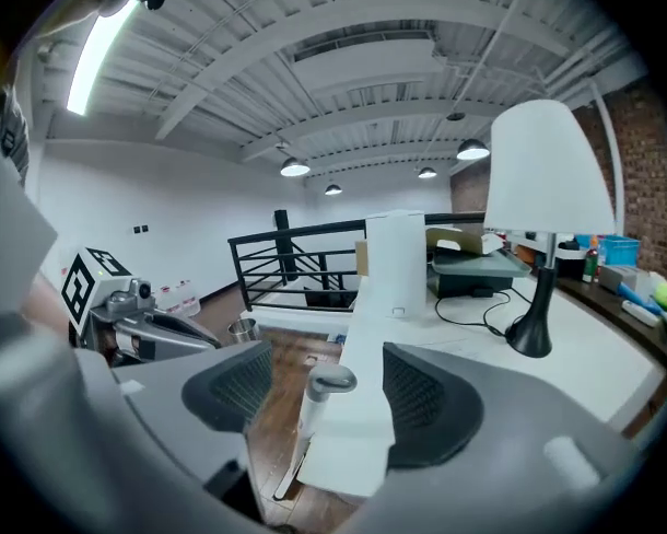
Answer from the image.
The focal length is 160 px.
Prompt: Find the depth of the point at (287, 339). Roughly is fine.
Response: 145 centimeters

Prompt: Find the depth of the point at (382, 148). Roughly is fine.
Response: 382 centimeters

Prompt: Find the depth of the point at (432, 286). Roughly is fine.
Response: 44 centimeters

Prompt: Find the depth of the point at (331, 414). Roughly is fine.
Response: 17 centimeters

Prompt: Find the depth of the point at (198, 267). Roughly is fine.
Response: 233 centimeters

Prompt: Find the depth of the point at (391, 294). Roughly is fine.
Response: 33 centimeters

